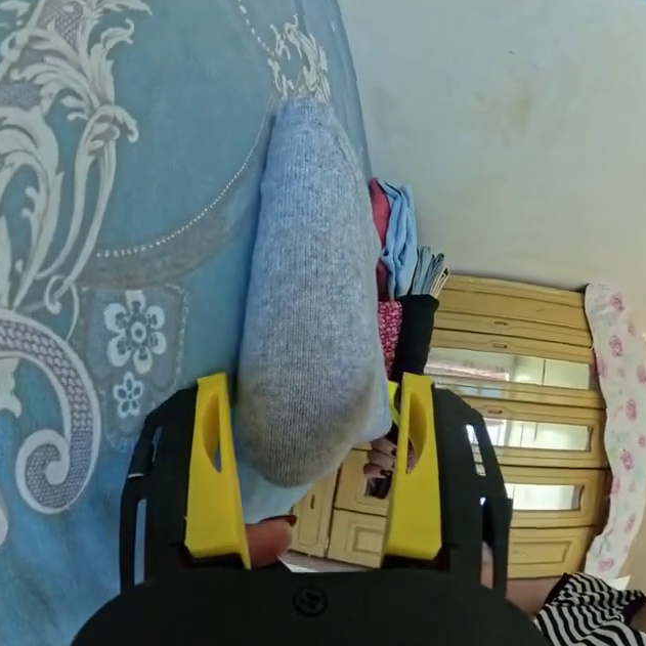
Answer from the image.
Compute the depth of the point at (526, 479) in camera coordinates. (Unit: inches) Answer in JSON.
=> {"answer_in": 56.1}
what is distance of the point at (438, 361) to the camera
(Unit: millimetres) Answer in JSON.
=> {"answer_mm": 1781}
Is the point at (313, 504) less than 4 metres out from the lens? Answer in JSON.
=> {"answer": true}
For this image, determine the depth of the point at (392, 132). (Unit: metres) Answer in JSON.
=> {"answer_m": 0.946}
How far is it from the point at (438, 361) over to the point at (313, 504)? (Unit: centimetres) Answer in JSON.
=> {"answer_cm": 128.9}
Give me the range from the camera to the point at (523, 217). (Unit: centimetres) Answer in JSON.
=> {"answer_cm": 123.8}
